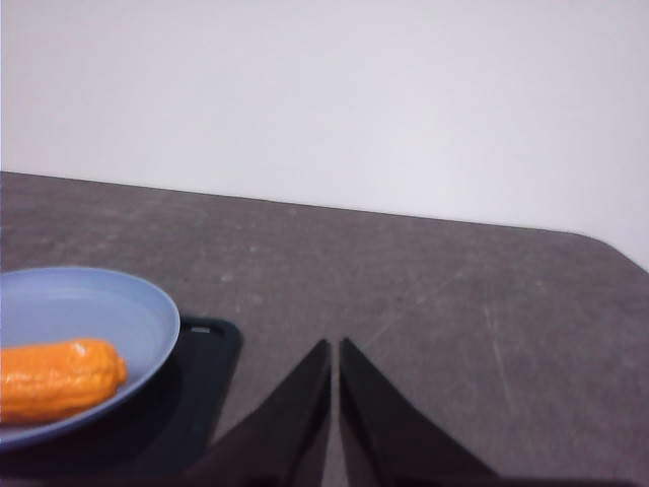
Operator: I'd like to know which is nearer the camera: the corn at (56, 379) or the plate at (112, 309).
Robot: The corn.
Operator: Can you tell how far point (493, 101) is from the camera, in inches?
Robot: I'd say 27.5 inches.
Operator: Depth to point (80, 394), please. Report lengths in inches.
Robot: Point (80, 394) sits about 10.5 inches away.
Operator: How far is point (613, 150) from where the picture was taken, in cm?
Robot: About 72.6 centimeters.
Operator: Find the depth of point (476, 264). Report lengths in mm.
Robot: It's about 613 millimeters away.
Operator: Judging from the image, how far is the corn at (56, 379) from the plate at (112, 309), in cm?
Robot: They're about 13.0 centimeters apart.
